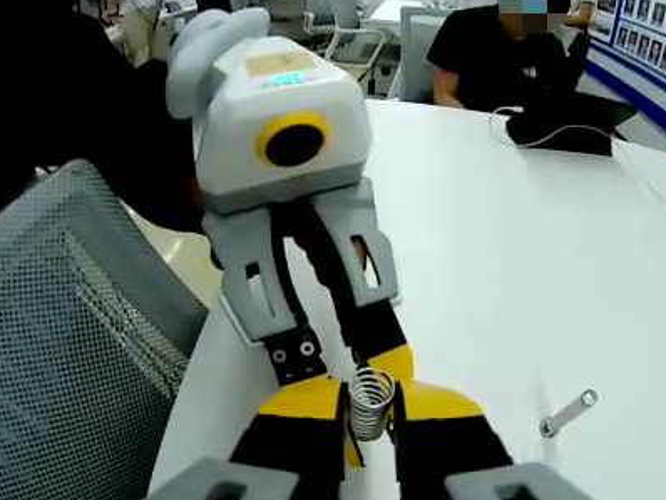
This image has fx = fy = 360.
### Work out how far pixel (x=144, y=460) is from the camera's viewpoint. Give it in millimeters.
Around 209 millimeters.

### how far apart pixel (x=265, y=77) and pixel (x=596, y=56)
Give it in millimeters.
Roughly 4126 millimeters.

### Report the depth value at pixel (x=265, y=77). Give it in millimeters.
I'd estimate 109 millimeters.

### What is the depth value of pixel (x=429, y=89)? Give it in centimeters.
It's 109.1 centimeters away.

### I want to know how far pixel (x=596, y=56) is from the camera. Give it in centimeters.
I'd say 249.9 centimeters.

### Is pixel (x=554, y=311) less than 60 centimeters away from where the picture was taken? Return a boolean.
True

